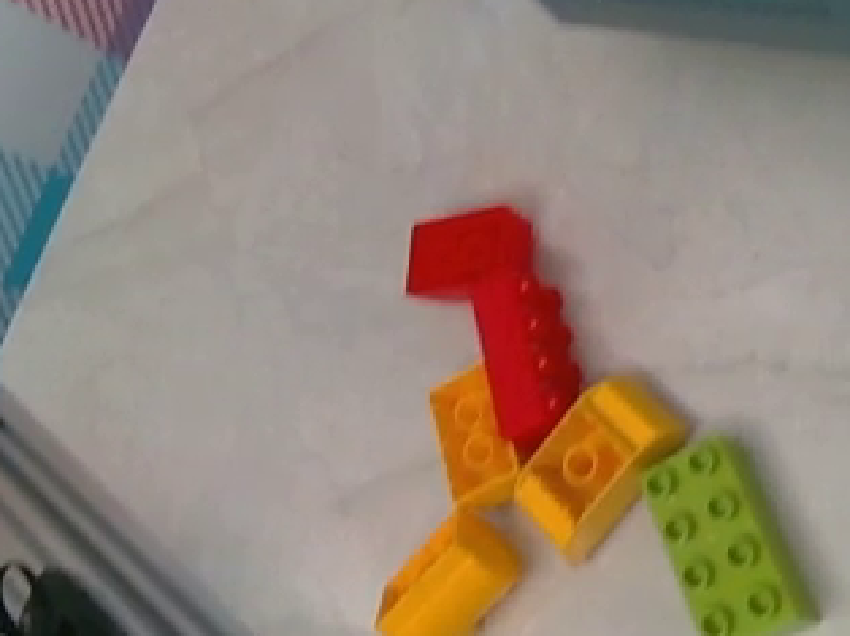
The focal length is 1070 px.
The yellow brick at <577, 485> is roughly 36mm across.
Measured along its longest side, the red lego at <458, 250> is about 51mm.
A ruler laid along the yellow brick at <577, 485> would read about 60mm.
